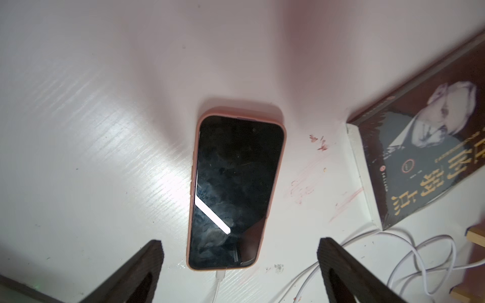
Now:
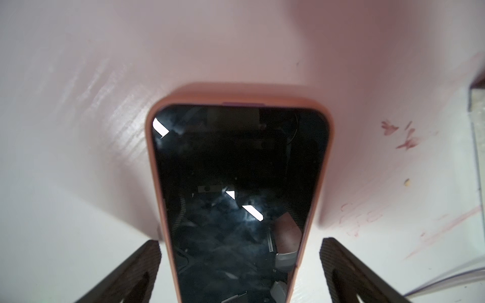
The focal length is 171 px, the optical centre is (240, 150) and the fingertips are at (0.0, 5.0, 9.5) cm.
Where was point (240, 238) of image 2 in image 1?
[236, 195]
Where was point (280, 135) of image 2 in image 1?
[261, 134]
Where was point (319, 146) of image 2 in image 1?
[279, 143]
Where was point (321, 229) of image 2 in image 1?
[280, 196]
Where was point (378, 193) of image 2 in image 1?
[310, 175]
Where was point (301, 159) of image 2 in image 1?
[270, 150]
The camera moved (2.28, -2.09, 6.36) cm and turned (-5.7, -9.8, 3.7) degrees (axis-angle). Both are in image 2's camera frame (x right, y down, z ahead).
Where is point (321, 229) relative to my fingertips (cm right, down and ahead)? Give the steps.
Same point in image 1: (280, 196)
Lens distortion: small
Corrected for the turn = (280, 196) rotated by (5.7, 9.8, -3.7) degrees = (314, 177)
Shift in y = 177 - 229 = -52 px
Pixels from centre = 177 - 150 = 27 px
Depth = (focal length × move down - pixels from centre × move ahead) / shift = (171 × (-2.09) - 27 × 6.36) / (-52) = (-357.39 - 171.72) / (-52) = -529.11 / (-52) = 10.2 cm
Right of the camera ≈ 4.8 cm
Down from the camera ≈ 4.4 cm
Offset = (right, down, depth) - fingertips = (4.8, 4.4, 10.2) - (0.0, 5.0, 9.5) = (4.8, -0.6, 0.7) cm
Would the fingertips close on that exact spot? maybe
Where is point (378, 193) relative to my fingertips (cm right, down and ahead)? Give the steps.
Same point in image 1: (310, 175)
Lens distortion: small
Corrected for the turn = (310, 175) rotated by (5.7, 9.8, -3.7) degrees = (347, 153)
Shift in y = 153 - 193 = -40 px
Pixels from centre = 153 - 150 = 3 px
Depth = (focal length × move down - pixels from centre × move ahead) / shift = (171 × (-2.09) - 3 × 6.36) / (-40) = (-357.39 - 19.08) / (-40) = -376.47 / (-40) = 9.4 cm
Right of the camera ≈ 7.6 cm
Down from the camera ≈ 2.2 cm
Offset = (right, down, depth) - fingertips = (7.6, 2.2, 9.4) - (0.0, 5.0, 9.5) = (7.6, -2.8, -0.1) cm
Would the fingertips close on that exact spot? no
